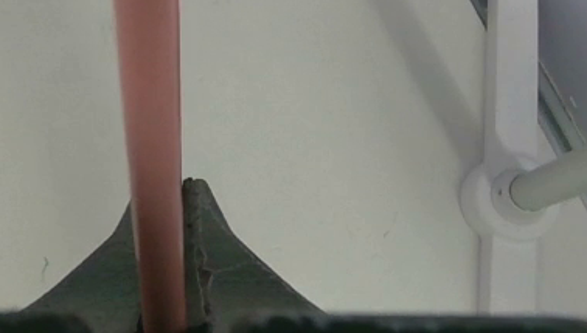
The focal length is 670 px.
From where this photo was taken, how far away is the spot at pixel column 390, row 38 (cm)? 51.3
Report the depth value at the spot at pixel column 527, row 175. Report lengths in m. 0.436
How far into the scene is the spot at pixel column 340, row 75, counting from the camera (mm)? 503
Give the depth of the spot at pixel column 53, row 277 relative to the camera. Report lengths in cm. 45.1
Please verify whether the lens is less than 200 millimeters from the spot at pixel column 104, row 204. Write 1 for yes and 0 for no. 0
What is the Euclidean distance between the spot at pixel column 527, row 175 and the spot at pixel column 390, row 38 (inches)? 5.6
